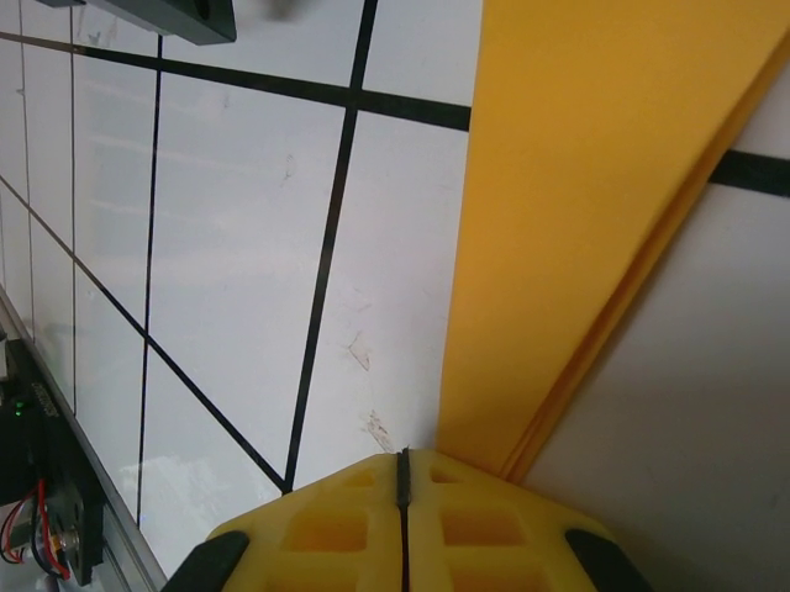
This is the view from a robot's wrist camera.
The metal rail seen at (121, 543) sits ten inches from the camera.
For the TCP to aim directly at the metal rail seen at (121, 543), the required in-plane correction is six inches to the left and six inches down.
